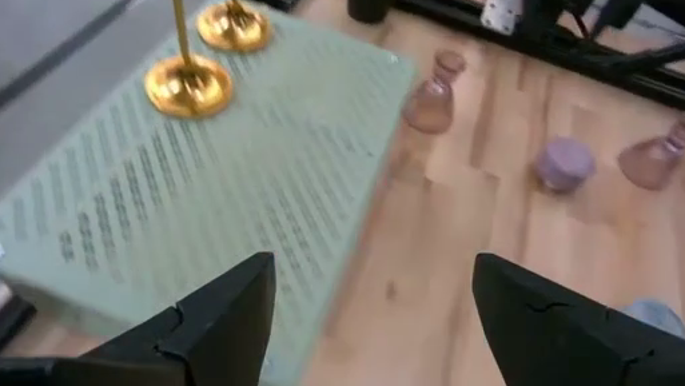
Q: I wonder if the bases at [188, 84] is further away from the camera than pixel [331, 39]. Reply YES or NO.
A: NO
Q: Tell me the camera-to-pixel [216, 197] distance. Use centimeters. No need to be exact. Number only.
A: 30
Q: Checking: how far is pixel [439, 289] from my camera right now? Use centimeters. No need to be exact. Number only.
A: 44
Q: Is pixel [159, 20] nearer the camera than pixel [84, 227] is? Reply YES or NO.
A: NO
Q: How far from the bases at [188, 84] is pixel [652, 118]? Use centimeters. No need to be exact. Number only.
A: 67
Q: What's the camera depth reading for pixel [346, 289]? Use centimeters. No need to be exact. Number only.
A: 42
